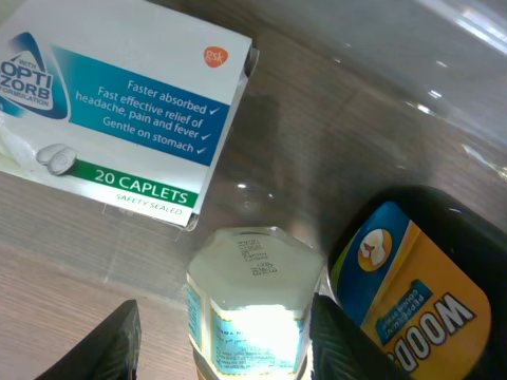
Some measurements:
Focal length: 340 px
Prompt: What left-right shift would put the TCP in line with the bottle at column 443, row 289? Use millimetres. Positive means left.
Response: -54

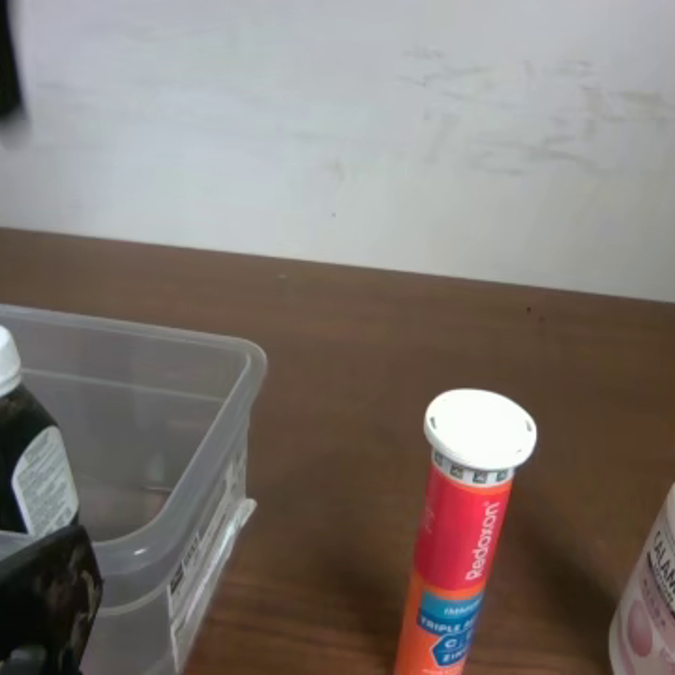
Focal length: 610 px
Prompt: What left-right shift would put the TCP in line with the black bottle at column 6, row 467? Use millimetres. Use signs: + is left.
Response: 156

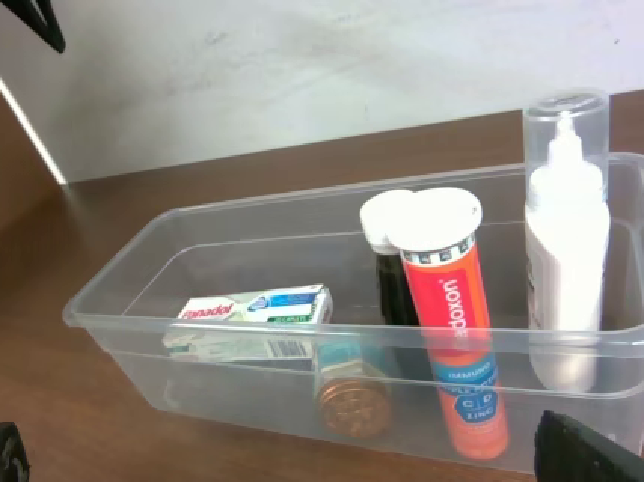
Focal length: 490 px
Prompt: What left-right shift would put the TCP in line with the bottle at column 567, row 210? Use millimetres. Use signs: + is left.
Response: -127

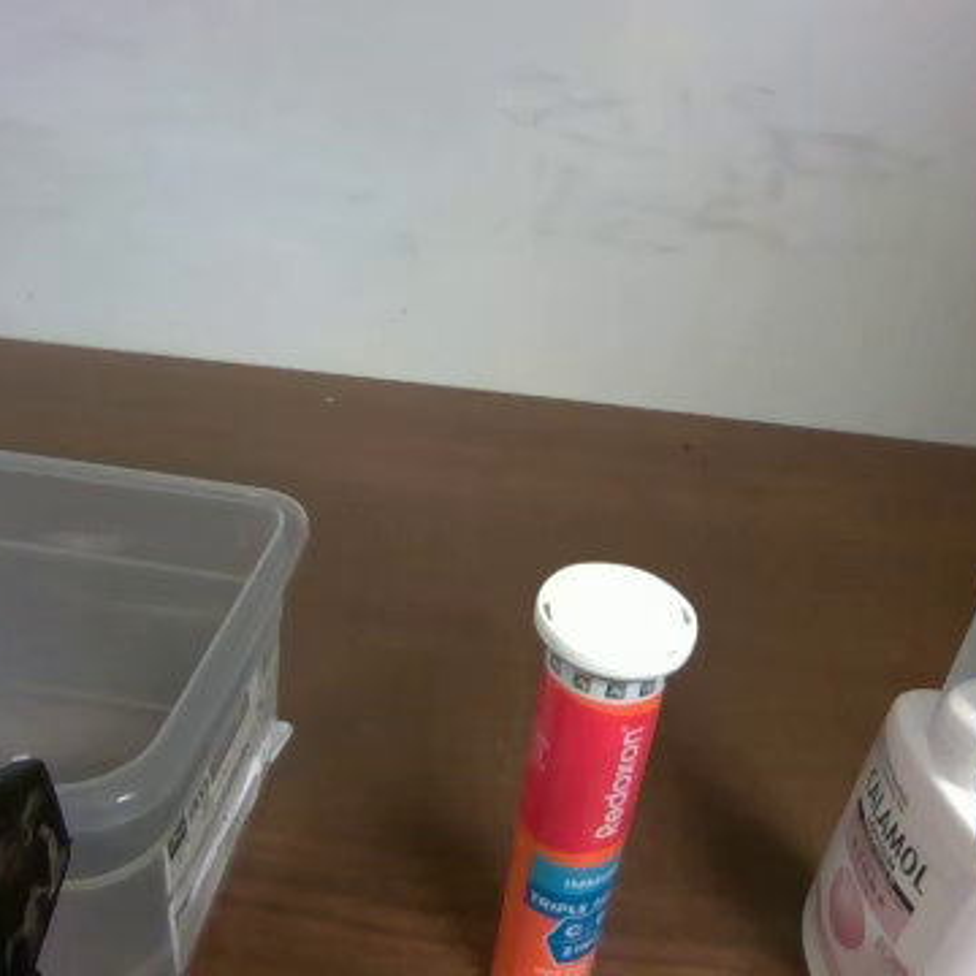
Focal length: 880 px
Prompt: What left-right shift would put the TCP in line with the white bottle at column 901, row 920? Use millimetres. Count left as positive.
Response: -104

